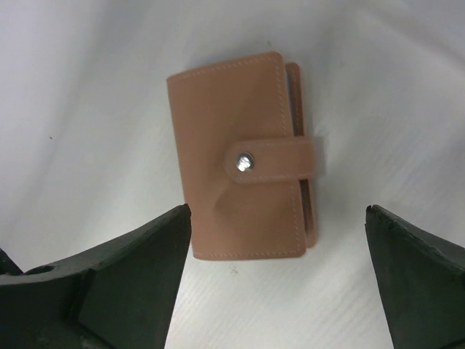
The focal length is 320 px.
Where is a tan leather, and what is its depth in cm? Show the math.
Pixel: (251, 206)
Edges: (231, 60), (261, 257)
Apparent span = √((261 - 231)² + (257 - 60)²) = 199 px
Real span ≈ 10.4 cm
Distance = focal length × real span / apparent span = 320 × 10.4 / 199 = 16.7 cm
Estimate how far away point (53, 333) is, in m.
0.06
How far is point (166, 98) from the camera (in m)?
0.20
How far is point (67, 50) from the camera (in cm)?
21.9
